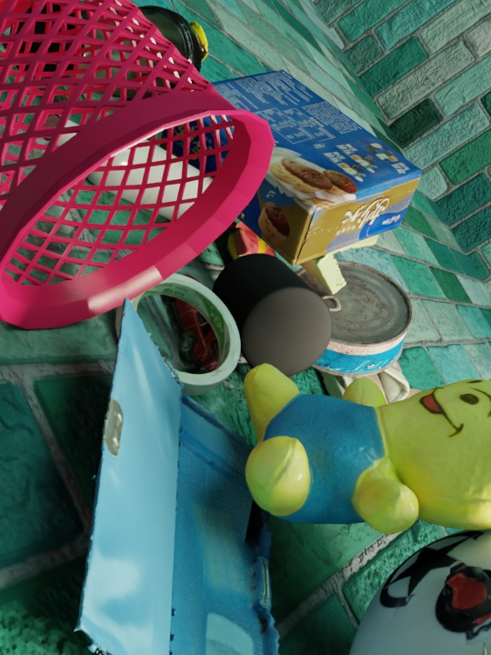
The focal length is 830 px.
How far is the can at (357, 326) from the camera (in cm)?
84.6
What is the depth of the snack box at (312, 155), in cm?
80.0
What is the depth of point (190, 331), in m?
0.642
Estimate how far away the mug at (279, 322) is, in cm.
70.0
